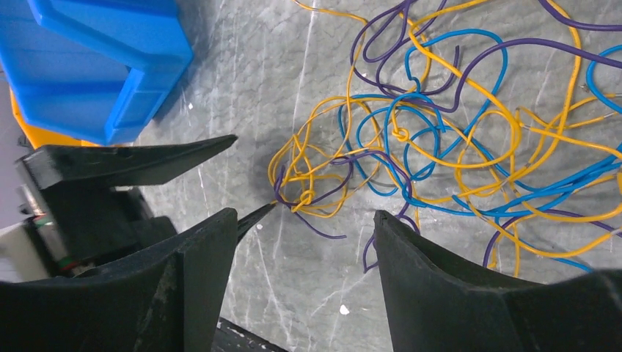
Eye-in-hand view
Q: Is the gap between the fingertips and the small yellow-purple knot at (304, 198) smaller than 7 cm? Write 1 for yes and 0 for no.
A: 0
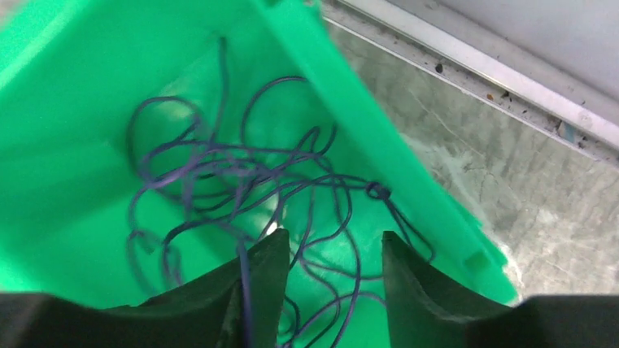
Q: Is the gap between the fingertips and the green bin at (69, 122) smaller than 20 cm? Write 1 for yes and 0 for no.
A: 1
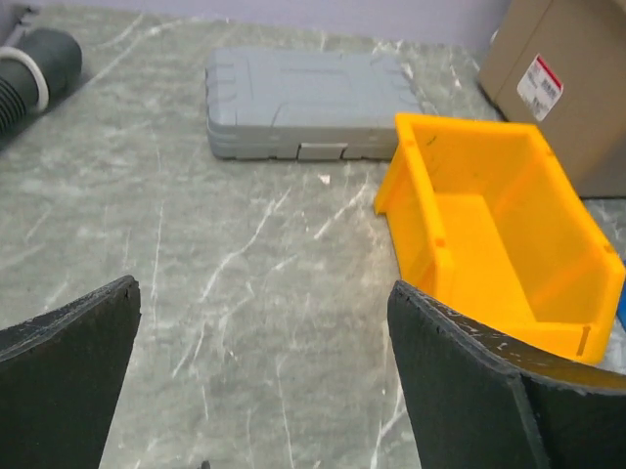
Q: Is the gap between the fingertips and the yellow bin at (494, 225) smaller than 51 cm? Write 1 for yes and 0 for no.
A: 1
